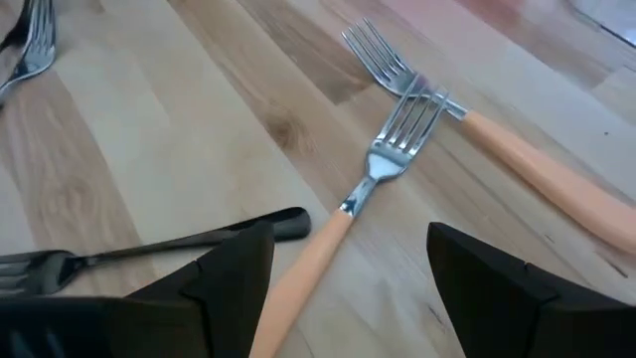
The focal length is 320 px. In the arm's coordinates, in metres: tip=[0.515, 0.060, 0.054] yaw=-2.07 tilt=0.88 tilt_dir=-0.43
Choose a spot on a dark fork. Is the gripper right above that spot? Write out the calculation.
Dark fork: at (149, 248)
Spot straight below the gripper: (353, 272)
Error right in the image ~ -0.101 m
Error up in the image ~ 0.012 m
Image right, in the arm's axes = (cos(yaw), sin(yaw)) = (cos(-2.07), sin(-2.07)) = (-0.479, -0.878)
Image up, in the arm's axes = (-sin(yaw), cos(yaw)) = (0.878, -0.479)
Move = error right * image right + error up * image up = -0.101 * (-0.479, -0.878) + 0.012 * (0.878, -0.479) = (0.059, 0.083) m
New position = tip + move = (0.515, 0.060) + (0.059, 0.083) = (0.574, 0.143) m
Distance to move = sqrt(0.059**2 + 0.083**2) = 0.102 m
Lined up (within 0.02 m)? 0.102 >= 0.02, so no
